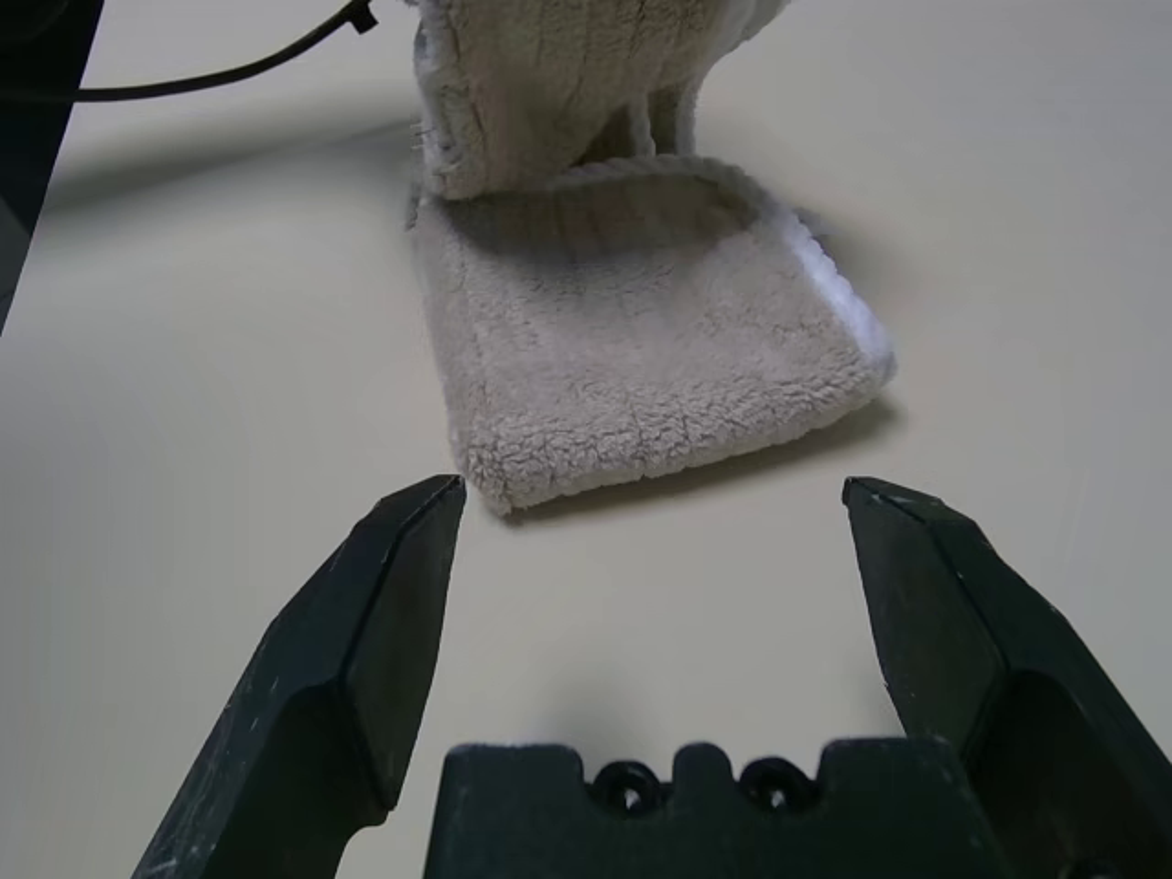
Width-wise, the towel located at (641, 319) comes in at 136 mm.
